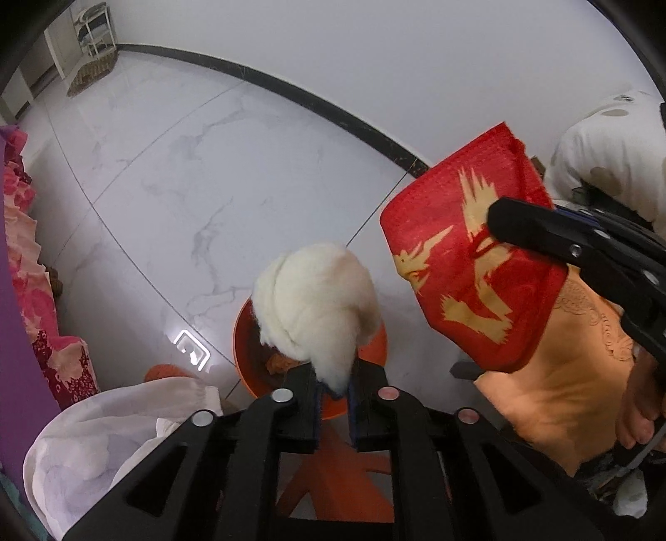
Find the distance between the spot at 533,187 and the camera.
approximately 7.5 centimeters
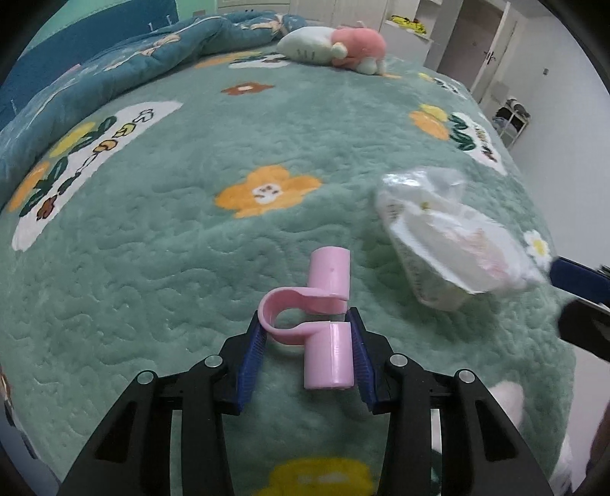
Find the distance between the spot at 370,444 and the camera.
approximately 10.0 centimeters
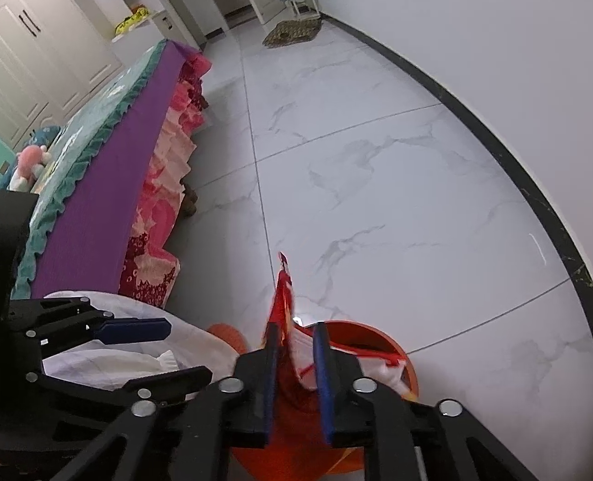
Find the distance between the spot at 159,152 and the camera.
approximately 75.9 centimeters
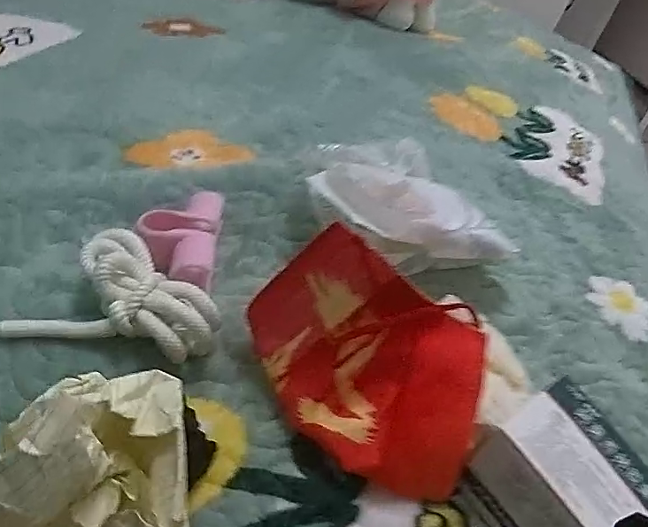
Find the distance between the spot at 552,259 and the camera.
approximately 38.8 centimeters
